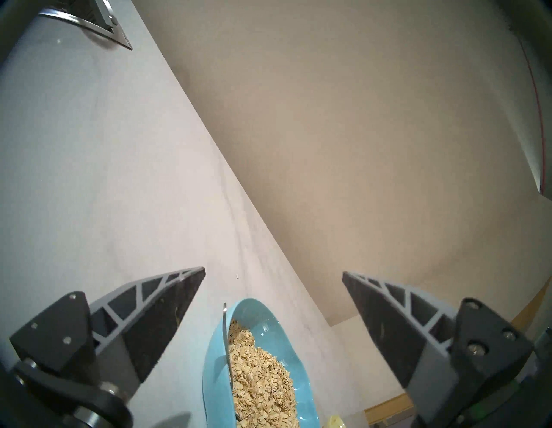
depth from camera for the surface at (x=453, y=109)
~865 millimetres.
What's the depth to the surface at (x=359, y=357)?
~1199 millimetres.
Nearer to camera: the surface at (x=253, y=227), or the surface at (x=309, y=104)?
The surface at (x=253, y=227).
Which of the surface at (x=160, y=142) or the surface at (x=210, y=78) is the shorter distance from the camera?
The surface at (x=160, y=142).
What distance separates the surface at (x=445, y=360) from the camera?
~44 millimetres.
